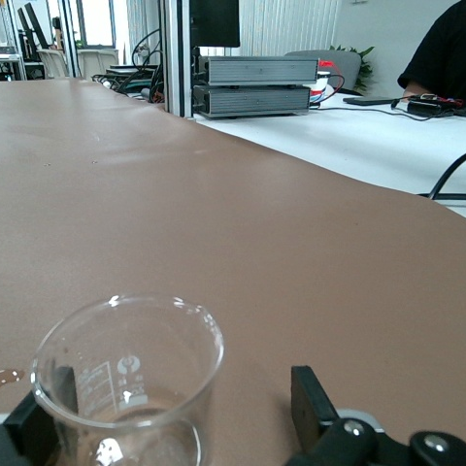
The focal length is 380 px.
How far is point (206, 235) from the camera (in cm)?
29.6
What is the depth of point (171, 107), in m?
0.701
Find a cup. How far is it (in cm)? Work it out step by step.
Location: (127, 389)
Endpoints: (31, 380), (214, 380)
Apparent size = 214 − 31 = 183 px
Physical size ≈ 7.7 cm
Depth = focal length × physical size / apparent size = 380 × 7.7 / 183 = 16.0 cm
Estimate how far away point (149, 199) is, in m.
0.364
